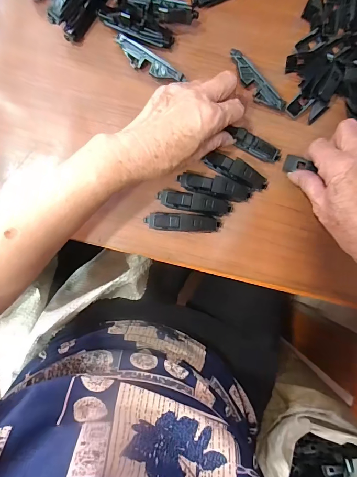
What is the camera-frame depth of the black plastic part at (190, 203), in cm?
34.1
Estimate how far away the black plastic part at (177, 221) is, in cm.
34.2
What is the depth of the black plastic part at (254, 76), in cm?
33.9
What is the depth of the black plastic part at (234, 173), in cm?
34.1
